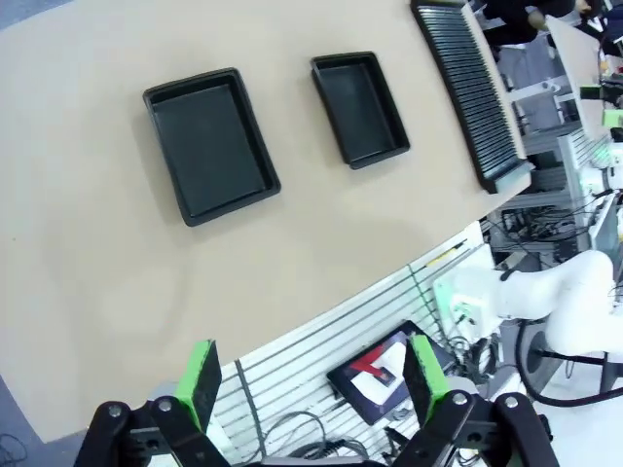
### Which is nearest the camera out of point x=86, y=318 and point x=571, y=184?
point x=86, y=318

### What's the distance to point x=191, y=281 from the camera position? Give it in inches. Round it.
about 18 inches

### Say whether point x=354, y=311 is located less than 60 inches from the camera that shot this. (yes/no)
yes

### depth check: point x=450, y=233 vs point x=556, y=172, which is farther
point x=556, y=172

